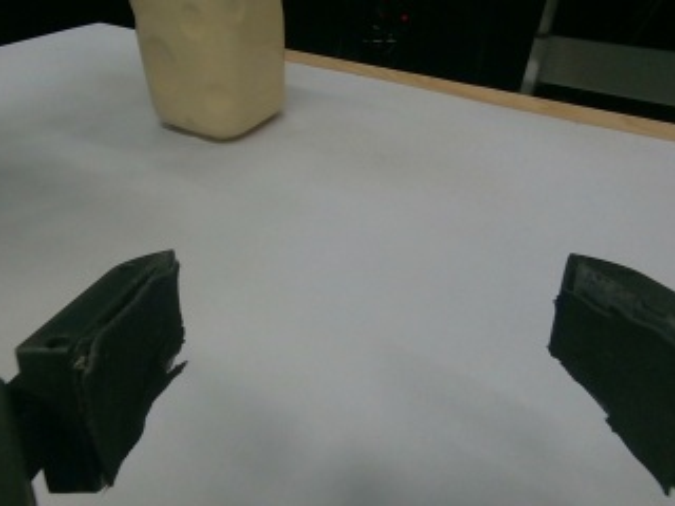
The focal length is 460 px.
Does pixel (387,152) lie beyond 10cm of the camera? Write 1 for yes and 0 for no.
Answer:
1
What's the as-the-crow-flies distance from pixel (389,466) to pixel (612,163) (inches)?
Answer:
Close to 10.7in.
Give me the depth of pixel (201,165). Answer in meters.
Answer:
It's 0.303m away.
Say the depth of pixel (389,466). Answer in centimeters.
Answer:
The depth is 15.0cm.
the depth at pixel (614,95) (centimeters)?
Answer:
Looks like 147.9cm.
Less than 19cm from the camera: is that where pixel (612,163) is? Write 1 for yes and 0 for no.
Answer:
0
